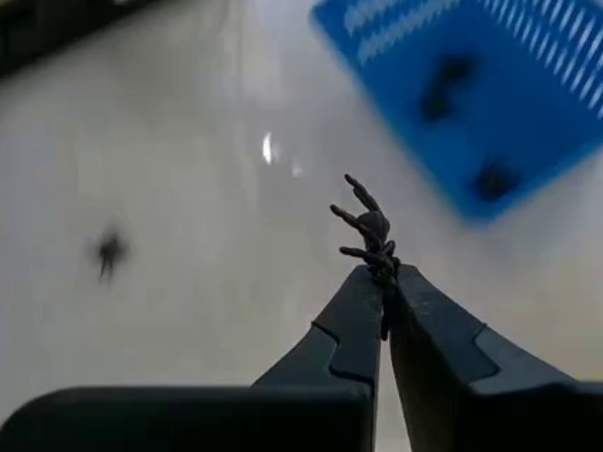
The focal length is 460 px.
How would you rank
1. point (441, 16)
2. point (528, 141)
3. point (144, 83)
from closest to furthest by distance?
point (528, 141) < point (441, 16) < point (144, 83)

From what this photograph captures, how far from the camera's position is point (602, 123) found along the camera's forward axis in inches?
9.00

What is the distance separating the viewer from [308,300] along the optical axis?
25.9 centimetres

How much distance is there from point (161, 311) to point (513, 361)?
0.830 feet

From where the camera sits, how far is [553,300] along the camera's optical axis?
0.217m

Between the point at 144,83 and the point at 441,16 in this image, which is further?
the point at 144,83

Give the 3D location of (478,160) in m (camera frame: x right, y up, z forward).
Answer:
(0.098, 0.036, 0.248)

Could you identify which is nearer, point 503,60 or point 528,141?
point 528,141

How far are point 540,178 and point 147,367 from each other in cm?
23.4

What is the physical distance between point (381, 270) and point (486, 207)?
110 millimetres

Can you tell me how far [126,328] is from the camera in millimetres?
292

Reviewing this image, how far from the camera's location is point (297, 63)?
12.44 inches

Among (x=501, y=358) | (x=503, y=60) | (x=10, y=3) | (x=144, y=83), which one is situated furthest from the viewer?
(x=10, y=3)

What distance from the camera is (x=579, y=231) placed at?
0.223 meters

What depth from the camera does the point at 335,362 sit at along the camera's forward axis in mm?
64

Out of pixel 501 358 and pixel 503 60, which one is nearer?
pixel 501 358

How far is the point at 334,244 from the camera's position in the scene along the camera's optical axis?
265 millimetres

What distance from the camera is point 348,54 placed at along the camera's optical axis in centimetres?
24.1

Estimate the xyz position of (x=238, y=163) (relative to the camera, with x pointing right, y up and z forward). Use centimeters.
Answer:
(-4.0, 4.0, 30.4)

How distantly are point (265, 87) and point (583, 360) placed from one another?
0.815ft

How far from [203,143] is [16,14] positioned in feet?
0.682

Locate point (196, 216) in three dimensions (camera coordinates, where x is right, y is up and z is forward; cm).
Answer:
(-6.6, 0.6, 30.2)

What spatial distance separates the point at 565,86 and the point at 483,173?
68 mm
